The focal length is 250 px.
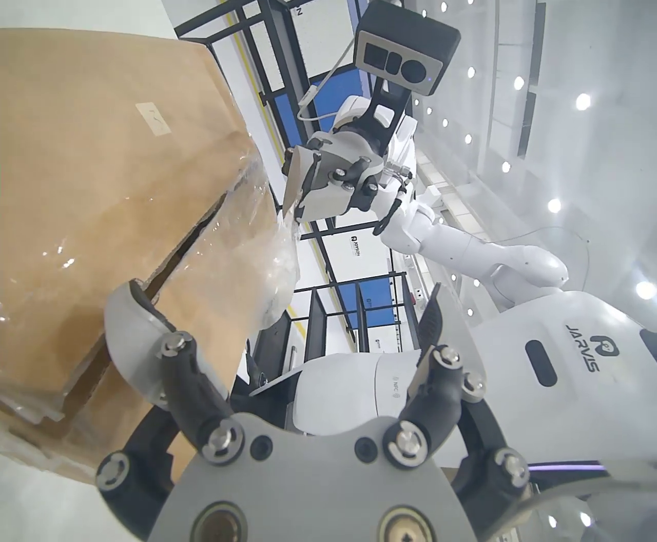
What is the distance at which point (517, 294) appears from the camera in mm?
485

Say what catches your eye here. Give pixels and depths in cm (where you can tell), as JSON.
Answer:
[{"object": "box", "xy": [101, 153], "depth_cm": 11.3}, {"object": "tape", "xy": [272, 267]}]

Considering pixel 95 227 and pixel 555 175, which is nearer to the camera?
pixel 95 227

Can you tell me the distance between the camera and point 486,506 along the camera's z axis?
53mm

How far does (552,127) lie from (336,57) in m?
3.280

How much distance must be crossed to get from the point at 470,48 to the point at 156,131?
19.690ft

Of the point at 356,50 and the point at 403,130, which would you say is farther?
the point at 403,130

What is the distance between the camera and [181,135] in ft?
0.569

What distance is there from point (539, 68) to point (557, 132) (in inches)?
39.18

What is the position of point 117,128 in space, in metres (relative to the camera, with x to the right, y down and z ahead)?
(-0.105, -0.078, 0.123)

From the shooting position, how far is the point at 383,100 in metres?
0.227

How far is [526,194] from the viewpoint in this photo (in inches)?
144.05

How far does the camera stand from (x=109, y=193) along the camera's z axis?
0.372ft

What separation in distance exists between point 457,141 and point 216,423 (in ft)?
19.746

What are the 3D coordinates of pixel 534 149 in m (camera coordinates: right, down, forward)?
(3.386, -1.930, 3.537)

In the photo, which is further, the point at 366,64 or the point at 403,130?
the point at 403,130

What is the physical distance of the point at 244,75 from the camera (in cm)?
226.5

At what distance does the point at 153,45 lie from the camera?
0.159m
